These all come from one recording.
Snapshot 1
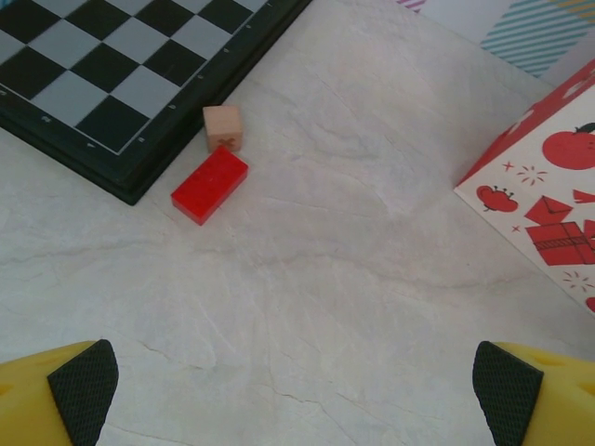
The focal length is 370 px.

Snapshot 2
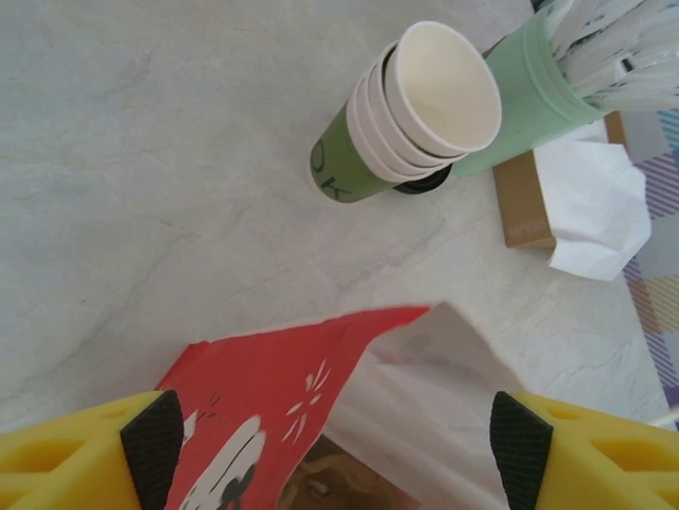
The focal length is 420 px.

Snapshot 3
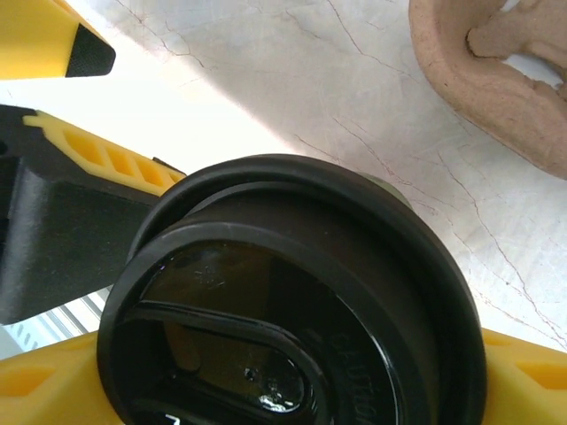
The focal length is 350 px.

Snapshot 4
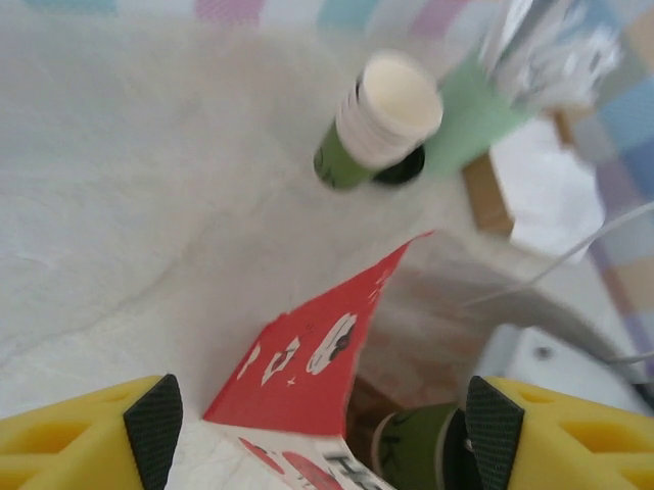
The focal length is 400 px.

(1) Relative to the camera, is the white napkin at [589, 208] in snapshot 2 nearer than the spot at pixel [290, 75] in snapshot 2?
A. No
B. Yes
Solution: A. No
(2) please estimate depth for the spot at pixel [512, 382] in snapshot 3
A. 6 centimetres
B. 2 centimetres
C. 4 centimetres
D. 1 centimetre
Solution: A. 6 centimetres
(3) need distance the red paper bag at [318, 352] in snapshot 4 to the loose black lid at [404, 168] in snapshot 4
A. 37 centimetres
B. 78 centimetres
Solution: A. 37 centimetres
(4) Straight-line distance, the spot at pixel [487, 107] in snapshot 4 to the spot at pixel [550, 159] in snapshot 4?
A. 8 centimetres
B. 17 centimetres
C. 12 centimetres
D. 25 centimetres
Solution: D. 25 centimetres
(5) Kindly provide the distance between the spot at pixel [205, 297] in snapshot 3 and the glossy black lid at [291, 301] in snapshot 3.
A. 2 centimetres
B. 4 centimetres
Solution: A. 2 centimetres
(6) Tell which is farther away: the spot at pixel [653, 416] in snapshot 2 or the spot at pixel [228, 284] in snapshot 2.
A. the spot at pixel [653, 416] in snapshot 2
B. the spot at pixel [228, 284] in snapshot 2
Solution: A. the spot at pixel [653, 416] in snapshot 2
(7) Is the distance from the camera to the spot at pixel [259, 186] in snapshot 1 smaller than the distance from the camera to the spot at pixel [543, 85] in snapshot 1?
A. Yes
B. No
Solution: A. Yes
